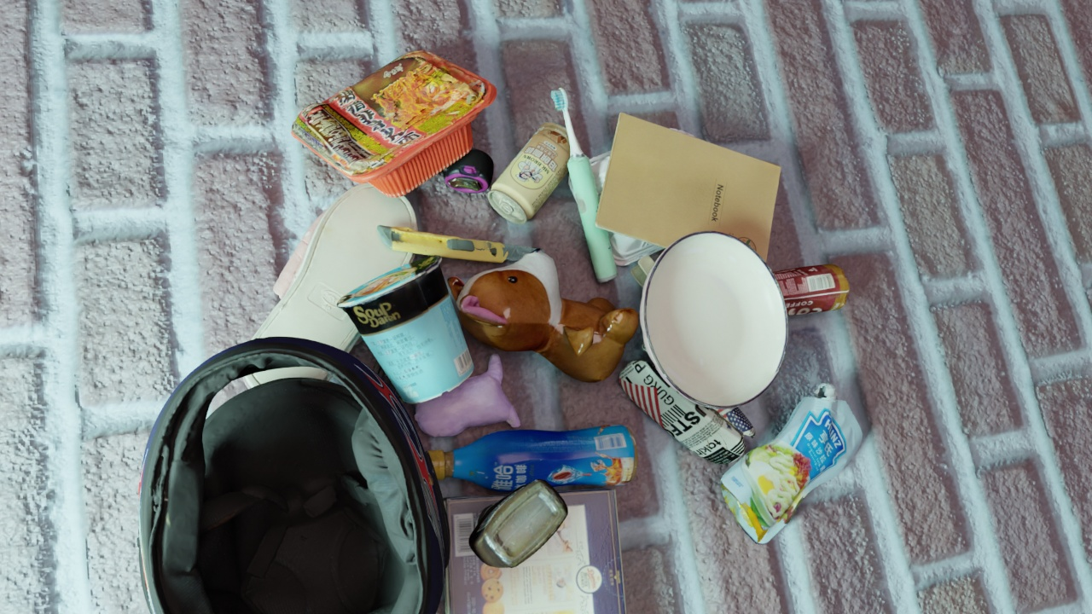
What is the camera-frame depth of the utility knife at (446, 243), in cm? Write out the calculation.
Opposite edges: (378, 226), (536, 250)
Real span across the view ~ 17.8 cm
Span in pixels = sqrt((536 - 378)**2 + (250 - 226)**2) = 160 px
Focal length ~ 780 px
Distance = focal length * real span / span in pixels = 780 * 17.8 / 160 = 86.8 cm
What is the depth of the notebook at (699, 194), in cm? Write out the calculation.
Opposite edges: (607, 169), (773, 220)
Real span across the view ~ 20.0 cm
Span in pixels = sqrt((773 - 607)**2 + (220 - 169)**2) = 174 px
Distance = focal length * real span / span in pixels = 780 * 20.0 / 174 = 89.7 cm
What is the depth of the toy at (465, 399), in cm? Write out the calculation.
Opposite edges: (414, 419), (503, 391)
Real span across the view ~ 9.9 cm
Span in pixels = sqrt((503 - 414)**2 + (419 - 391)**2) = 93 px
Distance = focal length * real span / span in pixels = 780 * 9.9 / 93 = 83.0 cm
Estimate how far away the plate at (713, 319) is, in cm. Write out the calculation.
Opposite edges: (713, 232), (713, 408)
Real span across the view ~ 19.1 cm
Span in pixels = 408 - 232 = 176 px
Distance = focal length * real span / span in pixels = 780 * 19.1 / 176 = 84.6 cm
